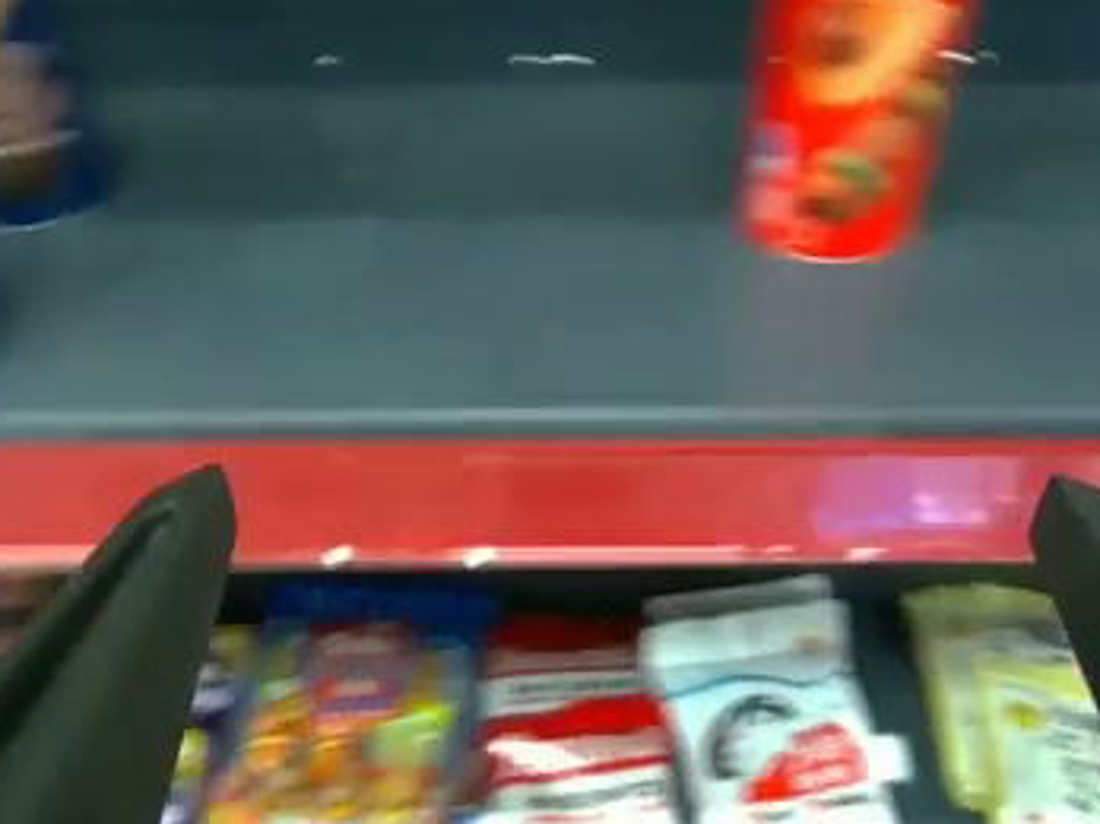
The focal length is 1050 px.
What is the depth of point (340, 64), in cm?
53.7
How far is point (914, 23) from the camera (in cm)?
34.1
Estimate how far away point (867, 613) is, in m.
0.803
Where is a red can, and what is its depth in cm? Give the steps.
Pixel: (863, 23)
Endpoints: (759, 98), (942, 118)
Size in the image = √((942 − 759)² + (118 − 98)²) = 184 px
Real size ≈ 6.5 cm
Depth = focal length × real size / size in the image = 1050 × 6.5 / 184 = 37.1 cm
